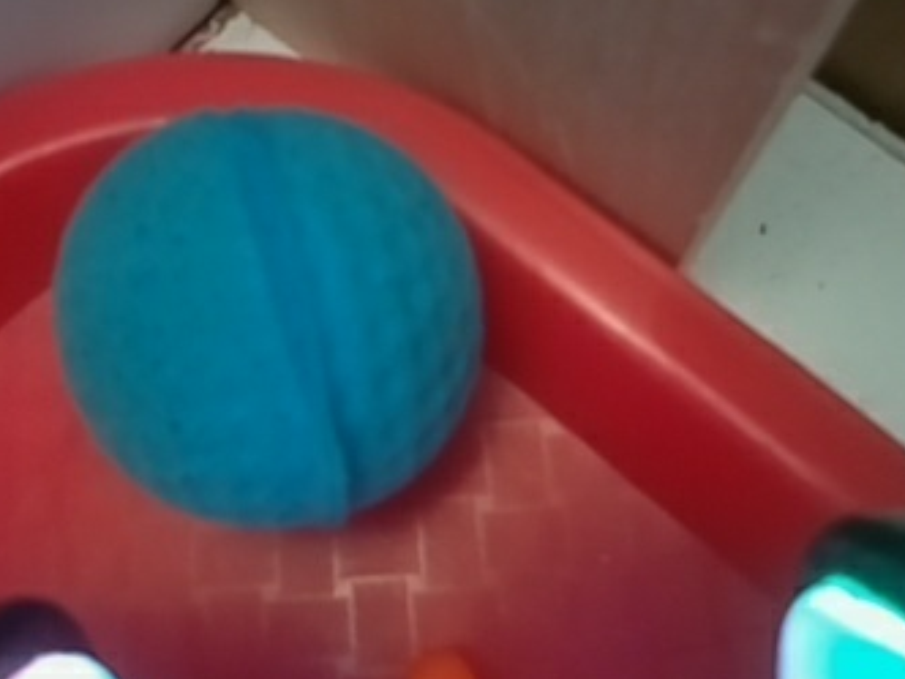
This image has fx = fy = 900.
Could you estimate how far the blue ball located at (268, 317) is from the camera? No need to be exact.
3 inches.

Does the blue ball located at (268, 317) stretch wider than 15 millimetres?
Yes.

